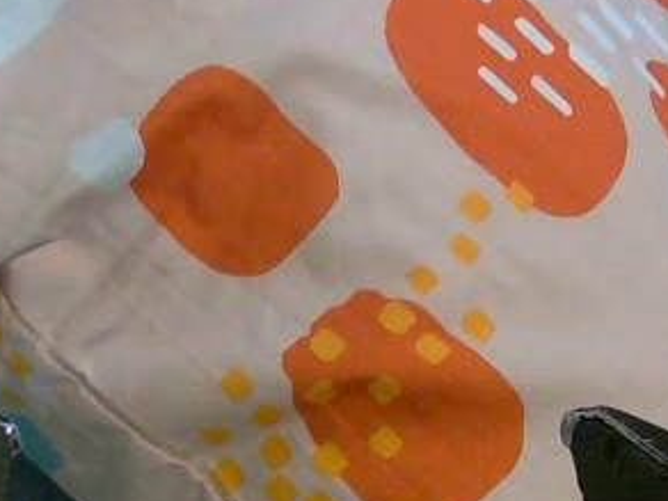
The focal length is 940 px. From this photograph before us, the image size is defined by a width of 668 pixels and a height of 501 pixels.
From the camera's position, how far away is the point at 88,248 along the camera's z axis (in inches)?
10.84

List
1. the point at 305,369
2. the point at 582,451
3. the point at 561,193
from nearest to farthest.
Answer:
the point at 582,451 < the point at 305,369 < the point at 561,193

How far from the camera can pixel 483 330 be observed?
0.290 m

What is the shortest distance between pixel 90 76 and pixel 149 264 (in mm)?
58

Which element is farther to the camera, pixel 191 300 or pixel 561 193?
pixel 561 193

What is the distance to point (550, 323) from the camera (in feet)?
0.978

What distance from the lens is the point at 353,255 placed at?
11.23 inches

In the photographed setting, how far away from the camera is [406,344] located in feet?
0.922

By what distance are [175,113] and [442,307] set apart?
9.9cm

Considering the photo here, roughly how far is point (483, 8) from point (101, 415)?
18.6 cm

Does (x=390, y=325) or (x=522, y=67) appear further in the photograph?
(x=522, y=67)

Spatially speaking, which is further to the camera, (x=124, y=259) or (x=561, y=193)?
(x=561, y=193)

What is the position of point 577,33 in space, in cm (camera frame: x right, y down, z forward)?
(8.5, -7.5, 34.6)

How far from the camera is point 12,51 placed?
27.3cm

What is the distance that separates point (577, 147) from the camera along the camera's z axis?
0.324 m

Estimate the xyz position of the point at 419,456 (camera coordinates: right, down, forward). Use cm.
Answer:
(2.6, 6.3, 28.1)

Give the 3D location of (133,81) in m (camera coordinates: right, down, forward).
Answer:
(-0.059, -0.050, 0.279)

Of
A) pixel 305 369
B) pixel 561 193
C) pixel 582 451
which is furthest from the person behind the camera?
pixel 561 193

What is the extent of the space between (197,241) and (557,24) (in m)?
0.153

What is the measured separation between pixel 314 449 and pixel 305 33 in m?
0.129

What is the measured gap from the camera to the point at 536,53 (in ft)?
1.093

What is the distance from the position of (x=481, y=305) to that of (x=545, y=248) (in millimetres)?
31

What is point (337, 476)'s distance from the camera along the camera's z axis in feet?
0.917
